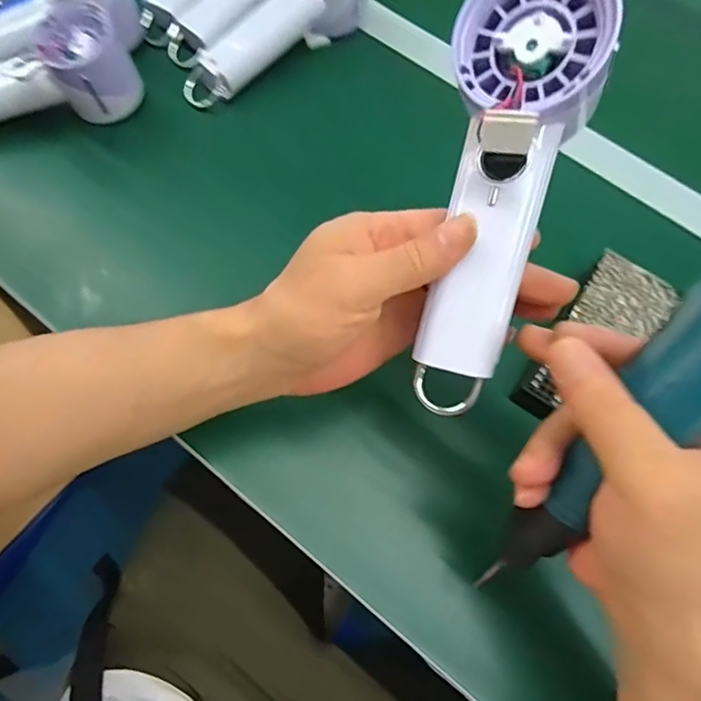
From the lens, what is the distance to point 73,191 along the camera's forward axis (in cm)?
43.0

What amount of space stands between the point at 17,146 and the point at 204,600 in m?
0.416

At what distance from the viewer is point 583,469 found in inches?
9.51

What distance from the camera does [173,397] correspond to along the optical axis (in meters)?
0.274

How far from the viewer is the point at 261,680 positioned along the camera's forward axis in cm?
42.0

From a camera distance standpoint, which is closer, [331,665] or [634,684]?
[634,684]

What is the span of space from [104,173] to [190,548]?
33.7 centimetres

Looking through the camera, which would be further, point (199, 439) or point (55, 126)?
point (55, 126)

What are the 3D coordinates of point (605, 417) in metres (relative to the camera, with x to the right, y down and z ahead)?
(0.100, 0.027, 0.211)

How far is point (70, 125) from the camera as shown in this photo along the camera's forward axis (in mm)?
430

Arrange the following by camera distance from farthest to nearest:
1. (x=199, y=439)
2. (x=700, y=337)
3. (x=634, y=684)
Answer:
1. (x=199, y=439)
2. (x=634, y=684)
3. (x=700, y=337)

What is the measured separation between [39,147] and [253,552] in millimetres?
431

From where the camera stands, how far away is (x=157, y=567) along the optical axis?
435 millimetres

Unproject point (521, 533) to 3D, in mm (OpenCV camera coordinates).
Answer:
(89, 97, 273)

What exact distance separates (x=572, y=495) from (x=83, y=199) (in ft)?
1.419

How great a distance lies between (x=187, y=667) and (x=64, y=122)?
473 millimetres

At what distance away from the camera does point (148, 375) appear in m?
0.275

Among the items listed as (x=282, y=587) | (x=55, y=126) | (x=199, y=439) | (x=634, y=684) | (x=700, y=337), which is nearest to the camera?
(x=700, y=337)

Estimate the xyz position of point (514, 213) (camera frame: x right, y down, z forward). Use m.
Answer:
(0.073, -0.061, 0.244)

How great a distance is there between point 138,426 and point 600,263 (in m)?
0.349

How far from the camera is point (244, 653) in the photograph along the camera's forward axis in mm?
422

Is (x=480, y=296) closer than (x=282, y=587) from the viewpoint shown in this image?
Yes

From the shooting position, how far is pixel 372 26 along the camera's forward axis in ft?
1.664
